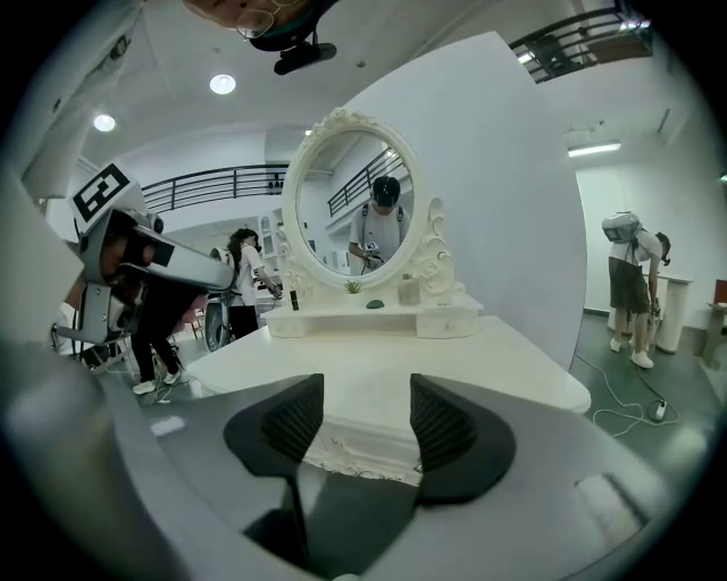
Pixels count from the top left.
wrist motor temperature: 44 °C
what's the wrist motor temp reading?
44 °C
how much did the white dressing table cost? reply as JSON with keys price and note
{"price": null, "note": "can't tell the price from a photo"}
I need to know: is the table located at (367,427) over 30 centimeters from the camera? Answer yes or no.
no
Who's closer to the camera, the spot at pixel (395,177) or the spot at pixel (356,359)? Use a full sentence.
In the comparison between the spot at pixel (395,177) and the spot at pixel (356,359), the closer to the camera is the spot at pixel (356,359).
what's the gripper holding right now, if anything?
Nothing, the jaws are open and empty.
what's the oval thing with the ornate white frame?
It's a mirror standing on the white dressing table.
Guess how far the spot at pixel (431,359) is from the lens. Use a full sentence.
From where the picture was taken, the spot at pixel (431,359) is about 36.4 centimeters away.
